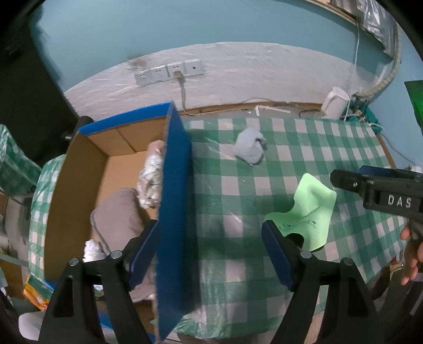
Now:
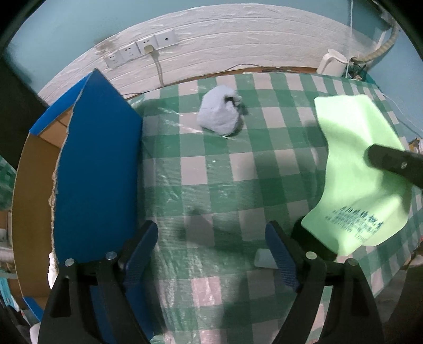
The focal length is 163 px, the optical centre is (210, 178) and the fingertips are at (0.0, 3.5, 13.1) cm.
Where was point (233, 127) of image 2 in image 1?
[258, 159]
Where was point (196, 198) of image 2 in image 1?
[231, 204]
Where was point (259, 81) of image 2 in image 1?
[276, 124]
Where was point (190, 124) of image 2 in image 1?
[227, 153]
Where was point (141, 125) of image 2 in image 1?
[191, 147]
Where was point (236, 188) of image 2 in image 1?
[257, 200]
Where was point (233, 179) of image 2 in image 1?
[255, 193]
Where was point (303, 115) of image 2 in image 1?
[305, 152]
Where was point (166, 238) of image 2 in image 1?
[210, 230]
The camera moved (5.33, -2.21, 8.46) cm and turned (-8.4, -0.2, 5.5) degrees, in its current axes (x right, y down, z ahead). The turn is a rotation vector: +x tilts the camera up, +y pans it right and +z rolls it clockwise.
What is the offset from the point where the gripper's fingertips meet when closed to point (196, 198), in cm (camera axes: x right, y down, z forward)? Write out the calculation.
Match in image 1: (231, 204)
Lens distortion: small
With the camera's turn undone = (231, 204) rotated by (8.4, 0.2, -5.5) degrees = (233, 178)
Shift in x = 233 - 196 = 37 px
Pixels from centre = 233 - 210 = 23 px
Depth = (focal length * move right - pixels from centre * move ahead) / shift = (163 * 5.33 - 23 * 8.46) / 37 = (868.79 - 194.58) / 37 = 674.21 / 37 = 18.2 cm
Right of the camera = (x - centre x) * depth / focal length = (196 - 210) * 18.2 / 163 = -1.6 cm
Down from the camera = (y - centre y) * depth / focal length = (198 - 178) * 18.2 / 163 = 2.2 cm
Offset = (right, down, depth) - fingertips = (-1.6, 2.2, 18.2) - (0.0, 3.5, 13.1) = (-1.6, -1.3, 5.1) cm
If I closed now, would that point be between the fingertips? no
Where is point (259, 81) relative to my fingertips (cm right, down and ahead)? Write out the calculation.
Match in image 1: (276, 124)
Lens distortion: large, but it mostly cancels out here
With the camera's turn undone = (276, 124) rotated by (8.4, 0.2, -5.5) degrees = (274, 89)
Shift in x = 274 - 259 = 15 px
Pixels from centre = 274 - 210 = 64 px
Depth = (focal length * move right - pixels from centre * move ahead) / shift = (163 * 5.33 - 64 * 8.46) / 15 = (868.79 - 541.44) / 15 = 327.35 / 15 = 21.8 cm
Right of the camera ~ 7.9 cm
Down from the camera ~ -15.5 cm
Offset = (right, down, depth) - fingertips = (7.9, -15.5, 21.8) - (0.0, 3.5, 13.1) = (7.9, -19.0, 8.7) cm
If I closed now, would that point be between the fingertips? no
